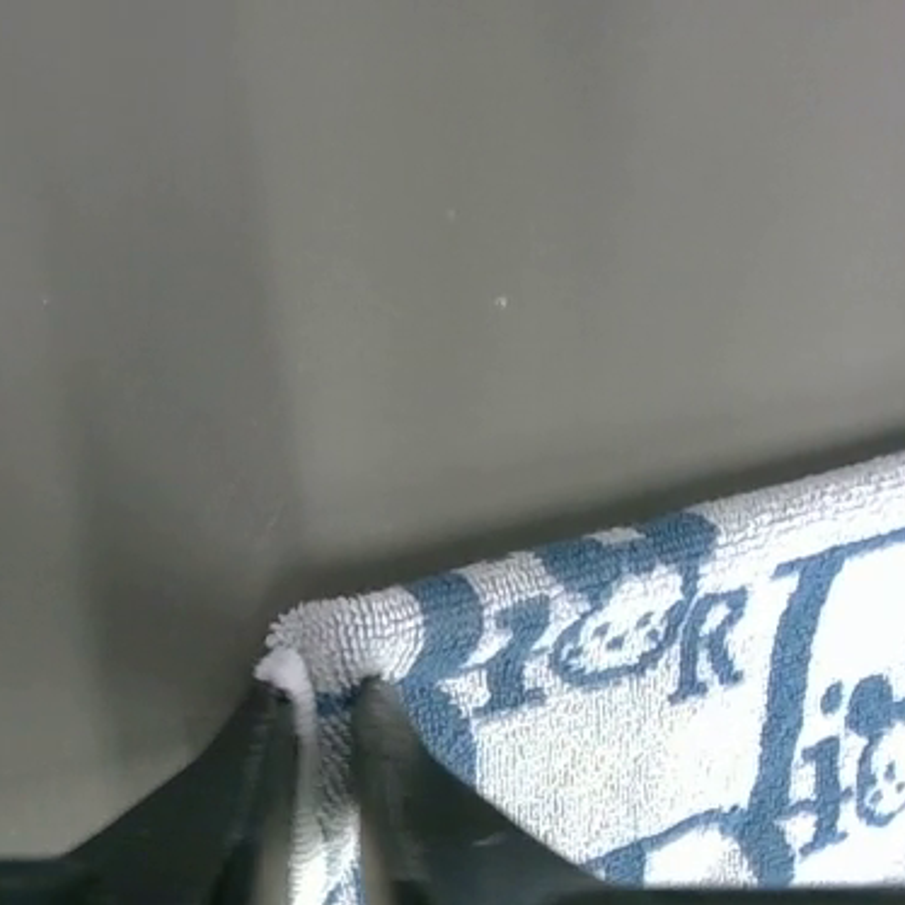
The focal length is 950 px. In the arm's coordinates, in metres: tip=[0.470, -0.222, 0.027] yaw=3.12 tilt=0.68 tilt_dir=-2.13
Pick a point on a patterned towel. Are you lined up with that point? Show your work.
Patterned towel: pixel (799, 683)
Where the gripper would land, going straight down: (320, 703)
Gap right in the picture ≈ 0.101 m
Gap up in the picture ≈ -0.013 m, ignoring height (the point only appears above the landing spot because of the viewpoint)
Picture right, in the arm's axes = (cos(yaw), sin(yaw)) = (cos(3.12), sin(3.12)) = (-1.000, 0.022)
Picture up, in the arm's axes = (-sin(yaw), cos(yaw)) = (-0.022, -1.000)
Move = gap right · picture right + gap up · picture up = 0.101 · (-1.000, 0.022) + (-0.013) · (-0.022, -1.000) = (-0.101, 0.015) m
Target = tip + move = (0.470, -0.222) + (-0.101, 0.015) = (0.369, -0.207) m
Length of the move = √((-0.101)² + 0.015²) = 0.102 m
Lined up (within 0.02 m)? 0.102 ≥ 0.02, so no
